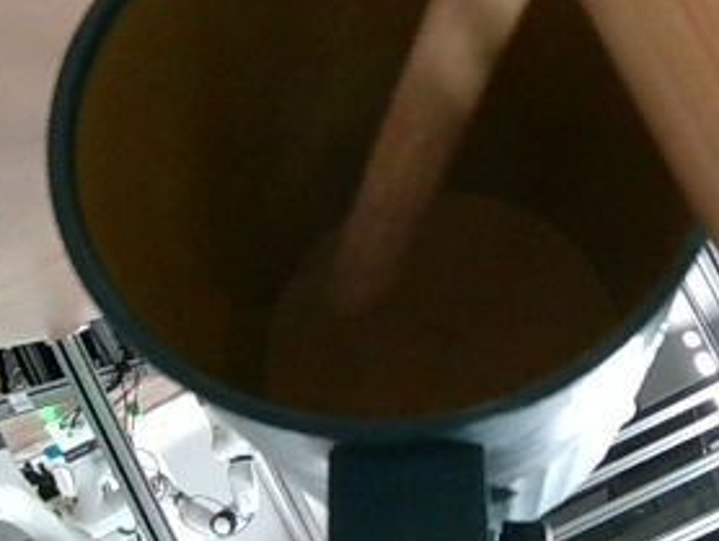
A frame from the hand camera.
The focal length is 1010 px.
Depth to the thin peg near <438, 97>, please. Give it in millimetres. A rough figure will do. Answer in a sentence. The estimated depth of the thin peg near <438, 97> from the camera is 124 mm.
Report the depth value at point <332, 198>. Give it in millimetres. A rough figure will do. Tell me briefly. Measured from the camera, point <332, 198> is 193 mm away.
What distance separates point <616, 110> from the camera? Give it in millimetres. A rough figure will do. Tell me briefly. Point <616, 110> has a depth from the camera of 154 mm.
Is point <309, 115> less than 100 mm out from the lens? No.
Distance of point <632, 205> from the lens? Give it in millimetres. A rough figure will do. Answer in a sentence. The estimated depth of point <632, 205> from the camera is 163 mm.
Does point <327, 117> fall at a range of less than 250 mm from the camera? Yes.
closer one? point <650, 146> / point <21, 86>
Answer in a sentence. Between point <650, 146> and point <21, 86>, the one closer to the camera is point <650, 146>.
